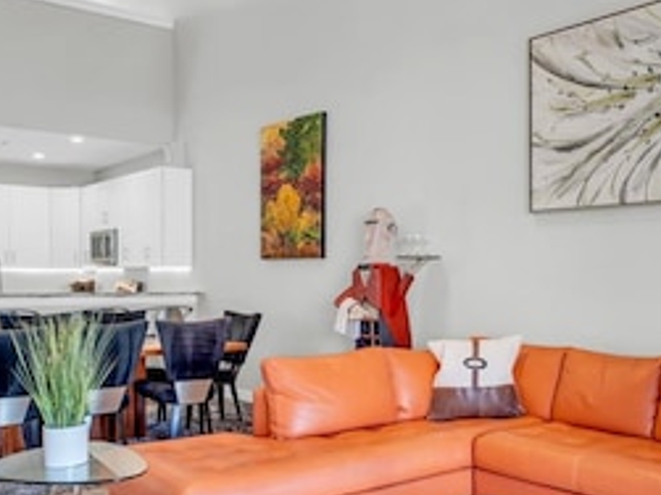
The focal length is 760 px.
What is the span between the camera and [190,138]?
8.43 meters

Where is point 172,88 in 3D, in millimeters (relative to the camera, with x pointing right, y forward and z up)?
(-1533, 8769, 1661)

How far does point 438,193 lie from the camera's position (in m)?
5.08

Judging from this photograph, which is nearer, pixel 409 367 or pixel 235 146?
pixel 409 367

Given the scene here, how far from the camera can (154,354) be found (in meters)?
6.36

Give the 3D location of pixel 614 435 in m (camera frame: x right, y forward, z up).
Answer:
(1.32, 3.30, -0.88)

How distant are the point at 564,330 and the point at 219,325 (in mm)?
2291

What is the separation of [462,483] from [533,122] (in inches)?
83.4

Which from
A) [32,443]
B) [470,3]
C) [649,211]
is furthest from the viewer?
[32,443]

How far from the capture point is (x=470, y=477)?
3.40m

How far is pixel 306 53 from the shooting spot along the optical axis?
659 cm

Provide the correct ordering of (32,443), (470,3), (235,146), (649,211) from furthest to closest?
(235,146)
(32,443)
(470,3)
(649,211)

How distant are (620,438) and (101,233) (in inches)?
294

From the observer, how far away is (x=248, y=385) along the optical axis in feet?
23.8

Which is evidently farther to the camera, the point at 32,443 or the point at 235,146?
the point at 235,146

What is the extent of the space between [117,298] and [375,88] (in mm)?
3673

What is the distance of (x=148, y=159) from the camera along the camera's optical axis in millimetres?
9537

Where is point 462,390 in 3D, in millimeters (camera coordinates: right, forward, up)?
(687, 3853, -743)

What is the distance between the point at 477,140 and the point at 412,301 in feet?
4.06

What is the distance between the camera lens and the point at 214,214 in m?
7.98

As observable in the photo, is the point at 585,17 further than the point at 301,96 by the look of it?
No

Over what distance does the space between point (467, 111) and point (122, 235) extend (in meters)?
5.35

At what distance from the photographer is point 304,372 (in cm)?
378
